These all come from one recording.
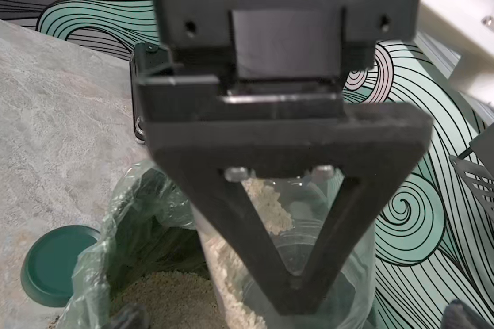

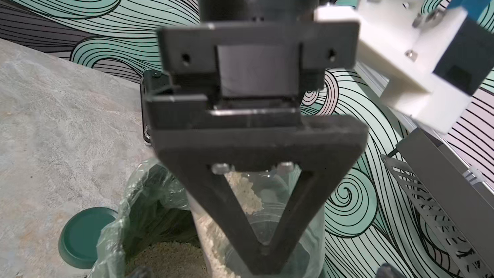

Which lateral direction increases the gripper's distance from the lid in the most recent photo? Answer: right
